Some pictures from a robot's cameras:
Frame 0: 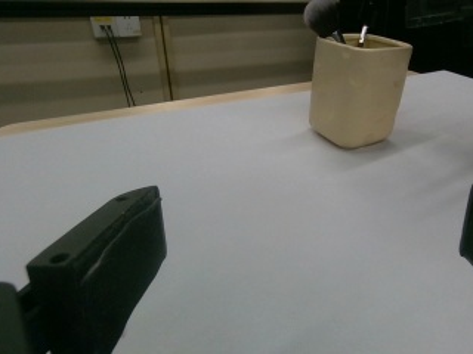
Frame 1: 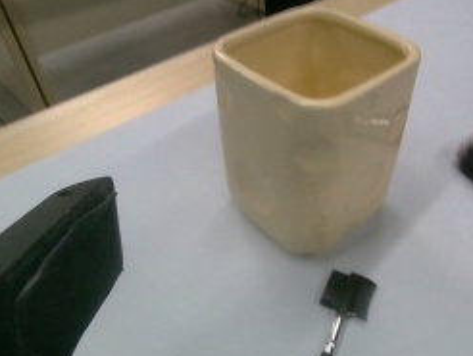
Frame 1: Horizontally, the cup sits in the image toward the right.
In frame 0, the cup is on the right.
